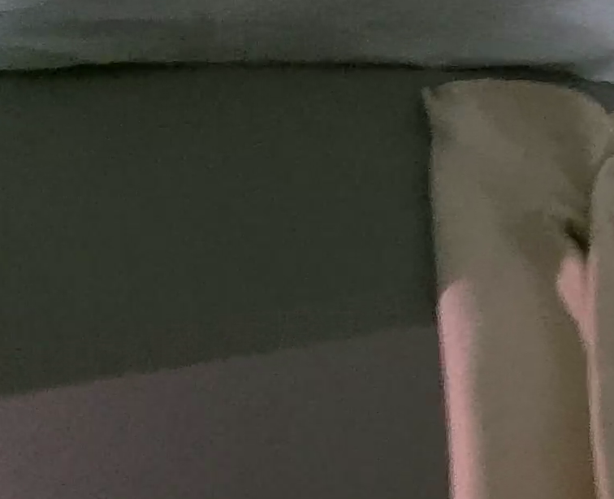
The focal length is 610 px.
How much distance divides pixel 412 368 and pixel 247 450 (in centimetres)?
8.5

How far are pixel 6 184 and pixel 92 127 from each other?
3.11 inches

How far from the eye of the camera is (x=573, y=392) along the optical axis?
0.261 metres

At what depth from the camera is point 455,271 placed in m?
0.316

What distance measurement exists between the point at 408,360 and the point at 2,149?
1.127ft

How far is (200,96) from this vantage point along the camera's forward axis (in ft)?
1.508

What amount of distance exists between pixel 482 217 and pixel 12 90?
41.5 centimetres

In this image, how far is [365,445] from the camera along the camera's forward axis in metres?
0.247

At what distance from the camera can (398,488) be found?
0.232 m

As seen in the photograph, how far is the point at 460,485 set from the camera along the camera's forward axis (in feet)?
0.757

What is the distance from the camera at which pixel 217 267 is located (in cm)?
32.3

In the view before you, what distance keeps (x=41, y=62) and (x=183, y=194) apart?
0.253 meters

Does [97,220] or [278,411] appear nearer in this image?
[278,411]

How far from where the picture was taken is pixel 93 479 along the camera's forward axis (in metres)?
0.238

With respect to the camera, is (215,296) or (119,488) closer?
(119,488)

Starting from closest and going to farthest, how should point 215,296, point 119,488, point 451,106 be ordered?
point 119,488 < point 215,296 < point 451,106

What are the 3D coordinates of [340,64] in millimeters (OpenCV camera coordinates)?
(23, -156, 499)

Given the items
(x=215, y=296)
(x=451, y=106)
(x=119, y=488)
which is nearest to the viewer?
(x=119, y=488)

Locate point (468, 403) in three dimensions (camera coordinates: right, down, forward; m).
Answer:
(0.071, 0.068, 0.259)

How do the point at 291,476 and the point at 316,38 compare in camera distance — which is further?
the point at 316,38

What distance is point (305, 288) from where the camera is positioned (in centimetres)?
31.2

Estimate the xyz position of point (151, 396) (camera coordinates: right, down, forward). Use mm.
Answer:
(-72, 63, 267)
